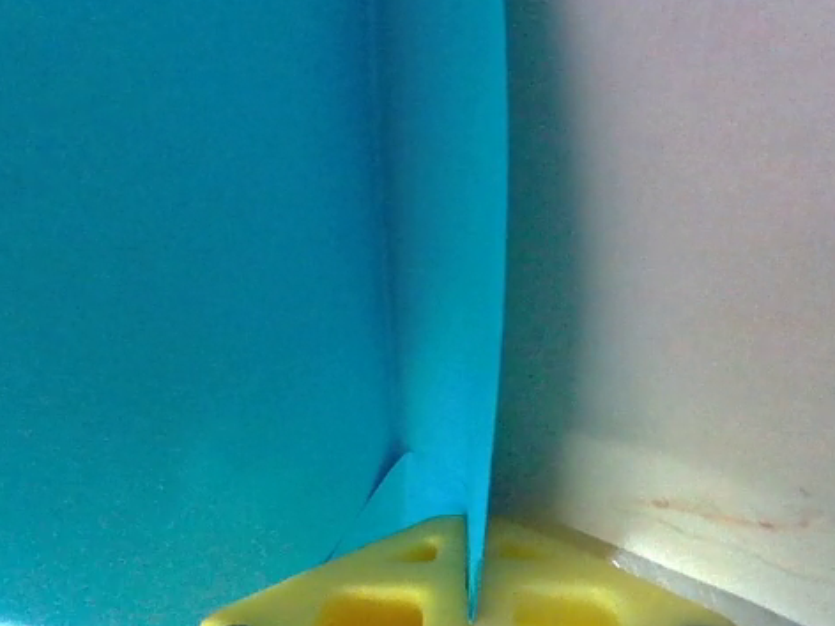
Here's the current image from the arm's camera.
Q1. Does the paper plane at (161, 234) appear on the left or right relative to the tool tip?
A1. left

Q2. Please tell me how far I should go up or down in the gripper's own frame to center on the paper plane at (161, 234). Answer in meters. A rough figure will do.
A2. 0.04 up

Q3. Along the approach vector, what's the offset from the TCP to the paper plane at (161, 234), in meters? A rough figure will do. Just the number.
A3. 0.01

